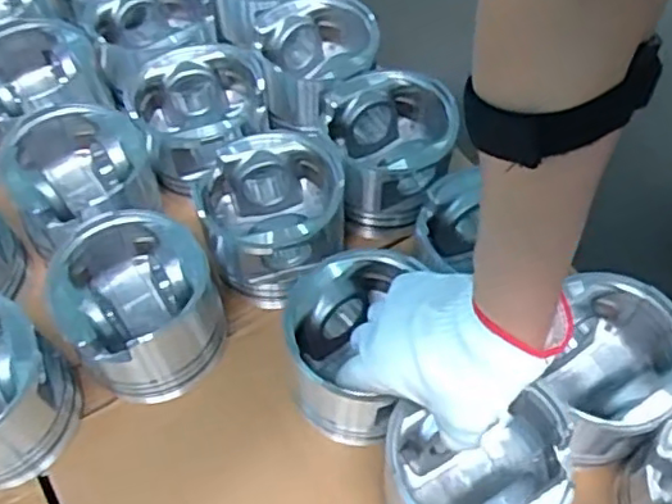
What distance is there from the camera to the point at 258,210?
1.947 ft

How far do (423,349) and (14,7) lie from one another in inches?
22.08

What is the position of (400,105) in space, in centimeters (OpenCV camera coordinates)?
(5.6, -12.7, 63.4)

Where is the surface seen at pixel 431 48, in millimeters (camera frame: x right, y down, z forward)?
(226, -483, 1731)

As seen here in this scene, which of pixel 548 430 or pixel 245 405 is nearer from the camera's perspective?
pixel 548 430

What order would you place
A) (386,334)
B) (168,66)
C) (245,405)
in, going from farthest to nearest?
(168,66) → (245,405) → (386,334)

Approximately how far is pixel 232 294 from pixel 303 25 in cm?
25.1

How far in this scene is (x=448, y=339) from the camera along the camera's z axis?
401 millimetres

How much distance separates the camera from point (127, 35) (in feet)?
2.275

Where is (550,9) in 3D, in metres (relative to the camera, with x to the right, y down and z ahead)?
(0.077, -0.086, 0.260)

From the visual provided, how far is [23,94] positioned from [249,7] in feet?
0.736

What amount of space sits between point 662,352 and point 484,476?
0.149m

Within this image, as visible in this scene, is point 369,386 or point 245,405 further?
point 245,405

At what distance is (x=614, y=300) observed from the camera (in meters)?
0.512

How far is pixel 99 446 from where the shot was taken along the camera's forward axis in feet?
1.733

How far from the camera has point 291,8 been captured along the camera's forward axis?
0.656 meters

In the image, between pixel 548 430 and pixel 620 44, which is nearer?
pixel 620 44

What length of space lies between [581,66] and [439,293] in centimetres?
17.7

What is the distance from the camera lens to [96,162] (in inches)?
23.12

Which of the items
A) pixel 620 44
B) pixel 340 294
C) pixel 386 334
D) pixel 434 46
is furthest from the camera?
pixel 434 46

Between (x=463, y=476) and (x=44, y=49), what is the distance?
518 mm

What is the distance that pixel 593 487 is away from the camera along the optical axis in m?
0.512

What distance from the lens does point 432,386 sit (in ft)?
1.365
